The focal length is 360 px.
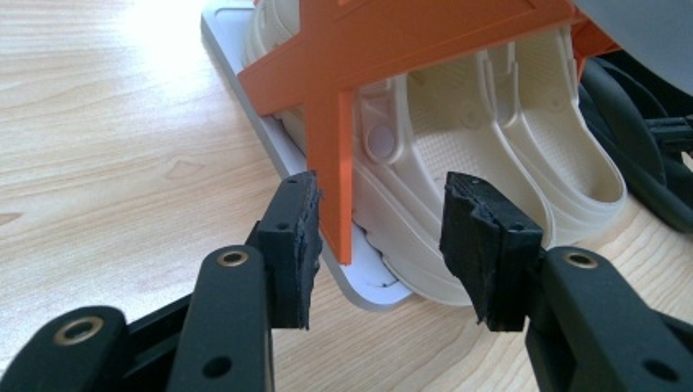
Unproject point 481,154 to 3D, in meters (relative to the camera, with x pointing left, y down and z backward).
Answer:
(-0.081, -0.025, -0.214)

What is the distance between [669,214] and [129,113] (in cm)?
47.5

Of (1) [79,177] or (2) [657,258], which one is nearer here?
(1) [79,177]

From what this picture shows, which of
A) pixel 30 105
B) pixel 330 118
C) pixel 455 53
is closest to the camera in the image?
pixel 455 53

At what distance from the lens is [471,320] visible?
215 mm

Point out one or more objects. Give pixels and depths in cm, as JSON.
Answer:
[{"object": "clog", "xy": [458, 138], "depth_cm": 22.3}]

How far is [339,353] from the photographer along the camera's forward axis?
177mm

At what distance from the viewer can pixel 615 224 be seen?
1.068 feet

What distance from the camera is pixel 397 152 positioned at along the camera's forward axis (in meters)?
0.17

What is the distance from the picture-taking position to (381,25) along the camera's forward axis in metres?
0.12

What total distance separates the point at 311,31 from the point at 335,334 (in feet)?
0.48

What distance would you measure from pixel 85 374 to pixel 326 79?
134 mm

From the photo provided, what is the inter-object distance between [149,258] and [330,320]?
0.09 m

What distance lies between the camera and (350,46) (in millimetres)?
136

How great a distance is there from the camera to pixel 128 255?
6.57 inches

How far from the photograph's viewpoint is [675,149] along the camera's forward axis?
341 mm

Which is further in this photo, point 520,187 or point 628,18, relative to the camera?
point 520,187

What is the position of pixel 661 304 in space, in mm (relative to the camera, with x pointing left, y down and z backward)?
(-257, 89, -288)
